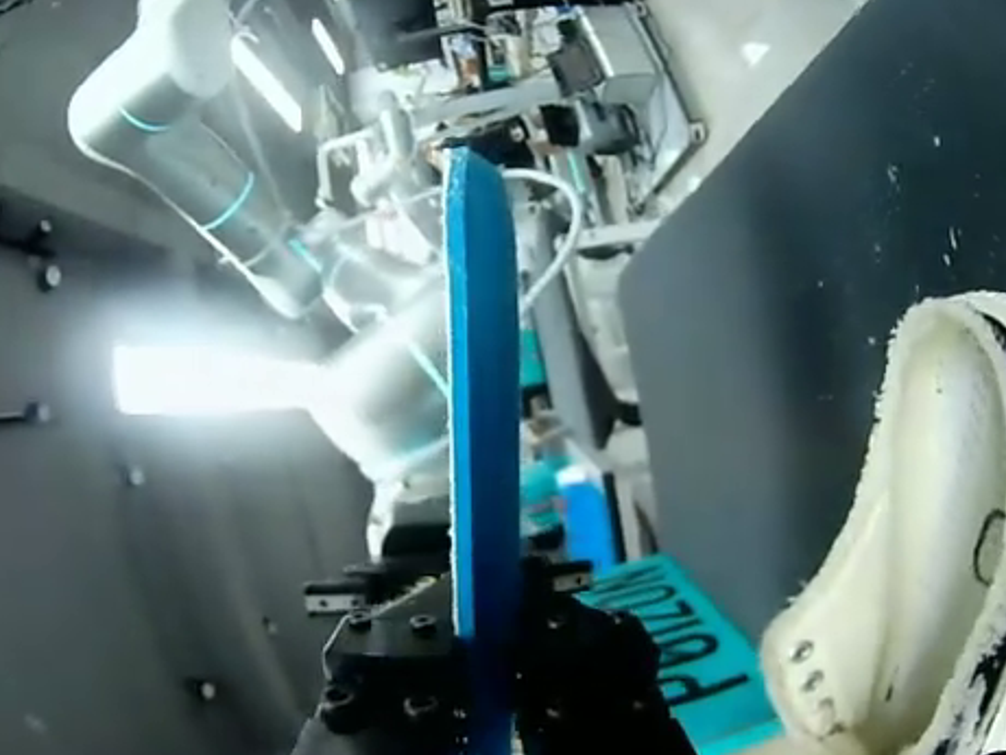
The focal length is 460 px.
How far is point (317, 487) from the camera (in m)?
4.346
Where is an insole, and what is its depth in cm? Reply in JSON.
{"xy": [481, 424], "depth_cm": 7.7}
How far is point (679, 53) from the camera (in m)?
1.242
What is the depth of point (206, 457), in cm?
283.1
